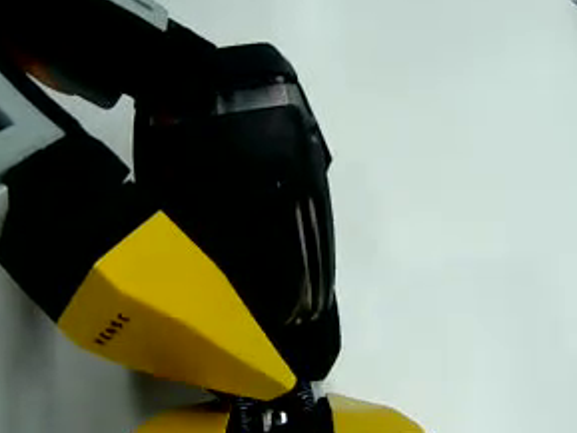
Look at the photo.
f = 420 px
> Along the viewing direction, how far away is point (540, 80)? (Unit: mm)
~237 mm
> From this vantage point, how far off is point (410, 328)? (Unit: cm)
~14.0 cm
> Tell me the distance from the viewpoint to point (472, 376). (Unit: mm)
~127 mm
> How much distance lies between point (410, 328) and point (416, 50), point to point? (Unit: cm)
~19.1 cm
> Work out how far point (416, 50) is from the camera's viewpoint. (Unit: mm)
~255 mm
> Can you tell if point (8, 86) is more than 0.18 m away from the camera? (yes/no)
No
